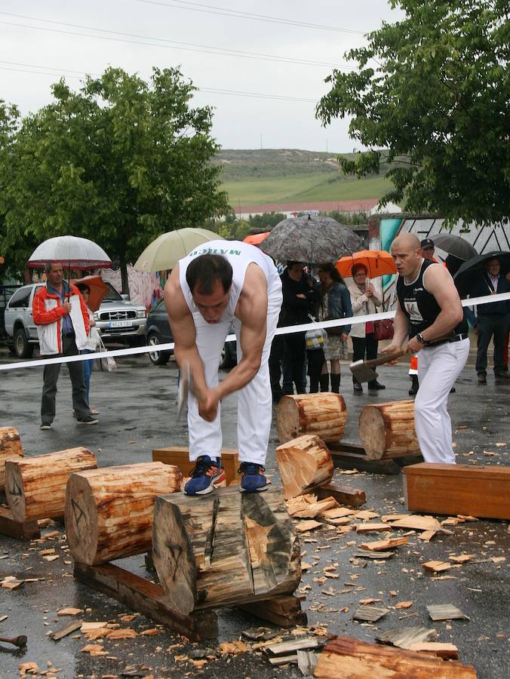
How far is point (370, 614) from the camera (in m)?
4.707
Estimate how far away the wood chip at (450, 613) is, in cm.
464.5
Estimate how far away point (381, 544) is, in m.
5.910
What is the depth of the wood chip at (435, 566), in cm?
544.1
